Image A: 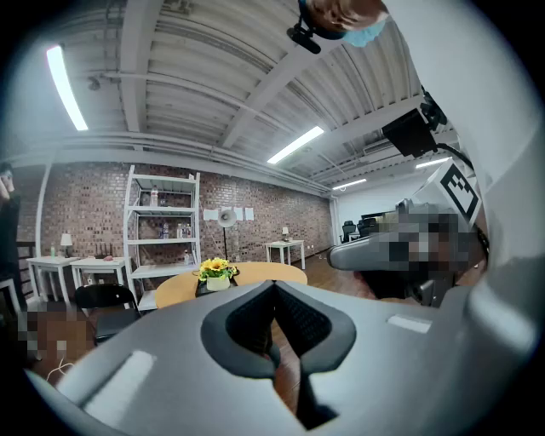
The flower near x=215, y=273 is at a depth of 57 cm.
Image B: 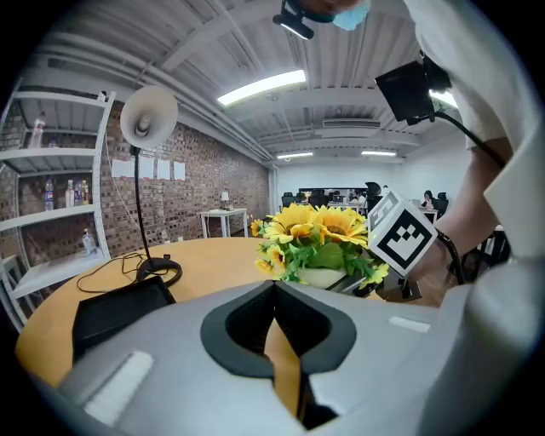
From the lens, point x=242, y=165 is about 353 cm away.
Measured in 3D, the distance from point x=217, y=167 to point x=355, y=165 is 480 cm.
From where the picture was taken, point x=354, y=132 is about 259 cm away.
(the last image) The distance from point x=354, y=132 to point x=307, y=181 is 257 cm.
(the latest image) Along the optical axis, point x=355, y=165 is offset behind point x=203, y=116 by 254 cm.
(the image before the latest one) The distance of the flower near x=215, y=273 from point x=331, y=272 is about 286 cm.
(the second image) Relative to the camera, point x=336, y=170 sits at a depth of 457 cm.
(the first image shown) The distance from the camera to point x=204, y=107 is 147 cm.
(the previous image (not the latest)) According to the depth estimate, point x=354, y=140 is 246 cm from the camera.
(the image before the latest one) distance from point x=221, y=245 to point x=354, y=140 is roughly 375 cm
